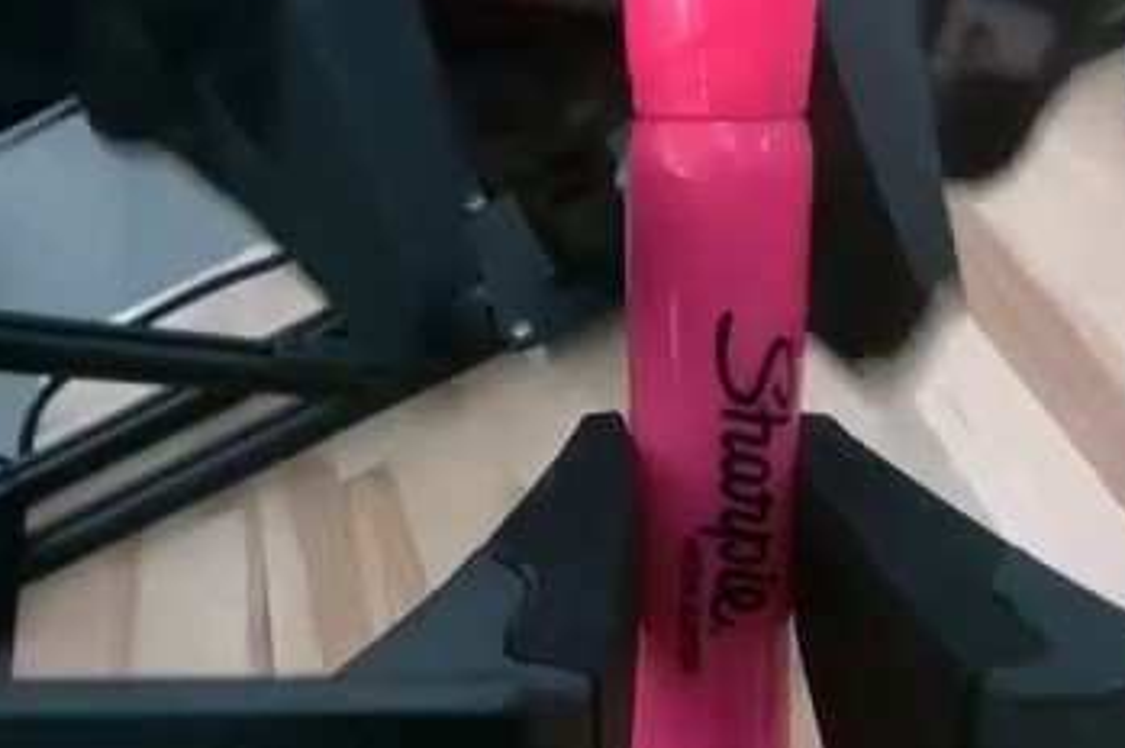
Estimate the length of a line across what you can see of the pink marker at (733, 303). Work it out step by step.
Actual size ~ 1.5 cm
Edge pixels: (630, 303), (804, 303)
Apparent size = 804 - 630 = 174 px
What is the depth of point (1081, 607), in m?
0.07
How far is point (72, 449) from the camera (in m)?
0.56
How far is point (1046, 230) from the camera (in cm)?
47.8
